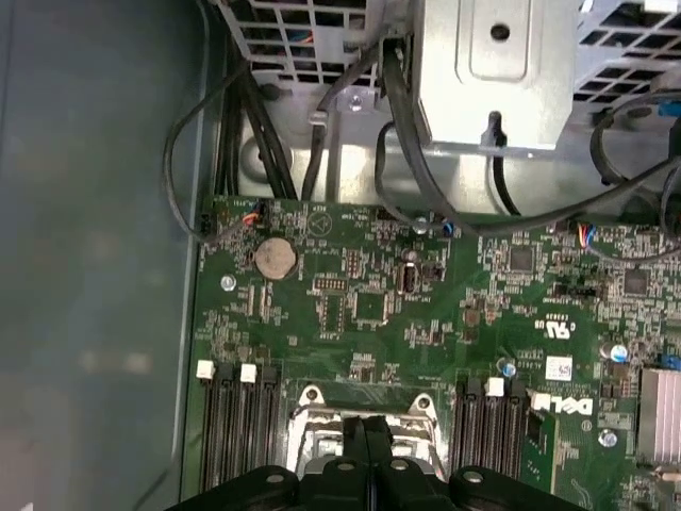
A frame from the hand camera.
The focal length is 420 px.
[INFO] camera distance difference pixel [623, 233] vs pixel [109, 69] (centimetres): 7.8
[INFO] pixel [209, 402] / the socket near [308, 410] distance (centimetres): 5.1
[INFO] real distance pixel [623, 233] to pixel [511, 366] (centimetres): 8.9
